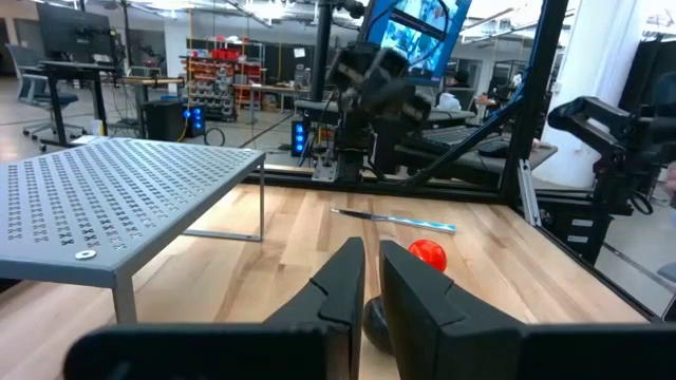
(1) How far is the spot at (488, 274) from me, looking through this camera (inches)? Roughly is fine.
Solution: Approximately 16 in.
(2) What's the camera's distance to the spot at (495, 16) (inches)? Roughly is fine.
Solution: Approximately 129 in.
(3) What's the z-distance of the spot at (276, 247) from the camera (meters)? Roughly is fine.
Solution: Approximately 0.41 m.
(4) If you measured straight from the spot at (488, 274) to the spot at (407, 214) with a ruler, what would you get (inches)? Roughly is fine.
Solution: Approximately 7 in.
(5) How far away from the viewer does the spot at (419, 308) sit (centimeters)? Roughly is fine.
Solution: Approximately 7 cm.
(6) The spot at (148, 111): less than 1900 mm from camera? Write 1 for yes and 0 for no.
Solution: 0
